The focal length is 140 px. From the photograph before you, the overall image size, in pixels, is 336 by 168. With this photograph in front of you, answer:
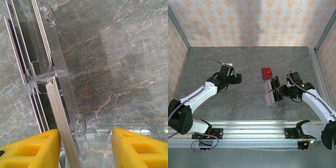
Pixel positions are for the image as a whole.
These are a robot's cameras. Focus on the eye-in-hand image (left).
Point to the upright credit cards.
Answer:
[57, 105]

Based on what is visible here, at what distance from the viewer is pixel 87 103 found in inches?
7.92

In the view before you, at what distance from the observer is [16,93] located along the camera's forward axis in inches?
9.55

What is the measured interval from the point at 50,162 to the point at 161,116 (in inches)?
6.08

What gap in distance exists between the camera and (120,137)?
0.249ft

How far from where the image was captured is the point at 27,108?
23.9 centimetres

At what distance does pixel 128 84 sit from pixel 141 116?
46mm

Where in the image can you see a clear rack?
[48,14]

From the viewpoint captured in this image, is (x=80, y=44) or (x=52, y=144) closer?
(x=52, y=144)

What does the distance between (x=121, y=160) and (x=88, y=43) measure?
0.502ft

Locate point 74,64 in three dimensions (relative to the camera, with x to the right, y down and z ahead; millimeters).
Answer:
(-14, -29, 200)

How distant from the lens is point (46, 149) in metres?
0.066

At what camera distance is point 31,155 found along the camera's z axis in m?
0.073

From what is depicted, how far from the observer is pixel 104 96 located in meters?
0.192

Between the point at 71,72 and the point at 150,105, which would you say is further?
the point at 71,72

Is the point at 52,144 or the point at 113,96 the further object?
the point at 113,96

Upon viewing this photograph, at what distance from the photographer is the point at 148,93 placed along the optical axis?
0.569 feet

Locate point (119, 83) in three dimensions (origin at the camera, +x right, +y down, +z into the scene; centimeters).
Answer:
(4.8, -0.1, 18.3)

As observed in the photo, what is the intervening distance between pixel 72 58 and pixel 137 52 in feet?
0.292
